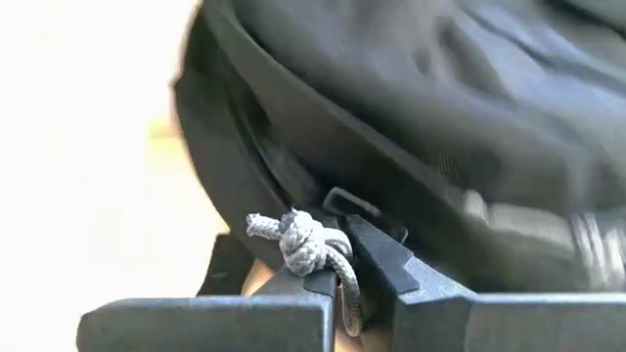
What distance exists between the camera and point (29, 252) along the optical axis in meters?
0.17

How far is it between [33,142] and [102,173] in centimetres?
5.2

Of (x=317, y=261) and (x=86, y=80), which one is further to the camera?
(x=86, y=80)

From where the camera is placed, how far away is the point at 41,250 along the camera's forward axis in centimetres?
17.0

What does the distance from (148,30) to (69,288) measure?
0.692ft

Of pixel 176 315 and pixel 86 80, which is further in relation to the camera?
pixel 86 80

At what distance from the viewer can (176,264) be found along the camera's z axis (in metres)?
0.18

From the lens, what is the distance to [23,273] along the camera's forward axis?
164mm

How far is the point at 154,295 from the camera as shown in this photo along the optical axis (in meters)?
0.17

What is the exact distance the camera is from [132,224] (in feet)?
0.60

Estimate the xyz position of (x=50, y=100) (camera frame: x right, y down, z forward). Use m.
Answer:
(-0.185, -0.054, 0.219)

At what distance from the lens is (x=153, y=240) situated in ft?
0.59

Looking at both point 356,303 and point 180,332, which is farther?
point 356,303

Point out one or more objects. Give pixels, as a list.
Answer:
- grey knotted zipper pull cord (308,243)

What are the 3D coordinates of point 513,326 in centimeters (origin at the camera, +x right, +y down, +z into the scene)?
(2.2, 1.7, 3.5)

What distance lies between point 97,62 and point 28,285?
16.7 centimetres

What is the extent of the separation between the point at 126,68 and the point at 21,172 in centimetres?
10.2

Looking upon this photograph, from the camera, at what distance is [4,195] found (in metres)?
0.18
